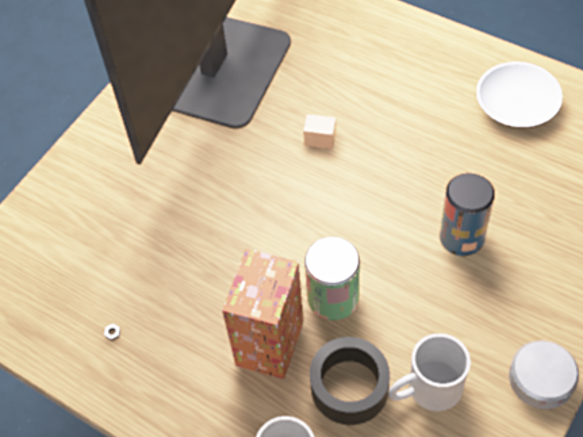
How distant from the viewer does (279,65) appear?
5.171ft

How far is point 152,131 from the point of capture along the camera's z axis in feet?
4.47

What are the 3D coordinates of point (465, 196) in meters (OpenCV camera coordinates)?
(0.234, -0.029, 1.281)

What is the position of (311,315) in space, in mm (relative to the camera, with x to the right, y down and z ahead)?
(28, 137, 1332)

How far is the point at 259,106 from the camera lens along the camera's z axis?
1.54 meters

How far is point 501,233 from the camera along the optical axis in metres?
1.39

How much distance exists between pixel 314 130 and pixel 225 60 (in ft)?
0.77

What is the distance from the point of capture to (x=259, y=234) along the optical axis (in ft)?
4.62

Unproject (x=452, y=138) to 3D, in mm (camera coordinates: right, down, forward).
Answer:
(251, -125, 1486)

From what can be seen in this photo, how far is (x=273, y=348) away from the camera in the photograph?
1204 millimetres

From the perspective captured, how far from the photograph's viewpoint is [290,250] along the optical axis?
4.562 feet

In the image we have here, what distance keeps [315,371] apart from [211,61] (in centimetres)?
56.5

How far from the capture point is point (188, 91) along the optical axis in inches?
61.11

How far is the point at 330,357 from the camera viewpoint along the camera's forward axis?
126.1 cm
